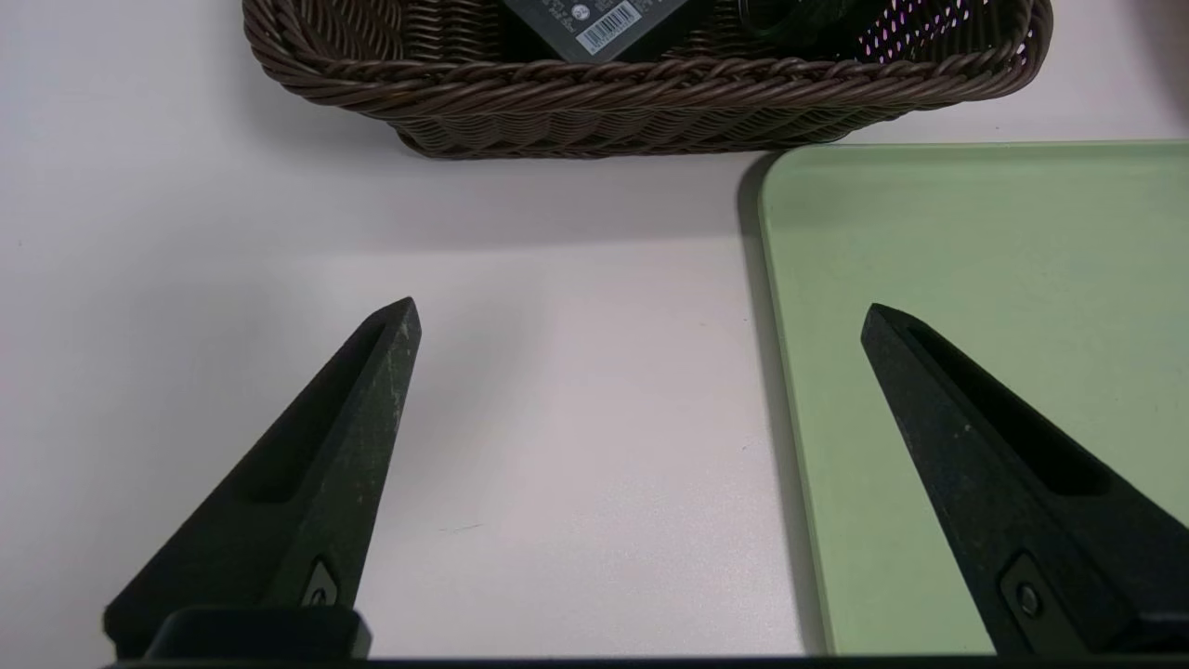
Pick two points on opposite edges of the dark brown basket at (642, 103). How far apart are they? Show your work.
True size ≈ 27.7 cm
Edge pixels: (273, 78), (1032, 78)
Size in pixels = 1032 - 273 = 759 px
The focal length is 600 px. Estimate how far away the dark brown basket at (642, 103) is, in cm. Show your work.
Depth = focal length * true size / size in pixels = 600 * 27.7 / 759 = 21.9 cm
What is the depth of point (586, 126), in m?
0.270
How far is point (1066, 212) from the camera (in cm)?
32.9
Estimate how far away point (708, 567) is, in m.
0.260
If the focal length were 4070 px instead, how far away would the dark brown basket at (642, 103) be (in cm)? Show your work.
Depth = focal length * true size / size in pixels = 4070 * 27.7 / 759 = 148.5 cm
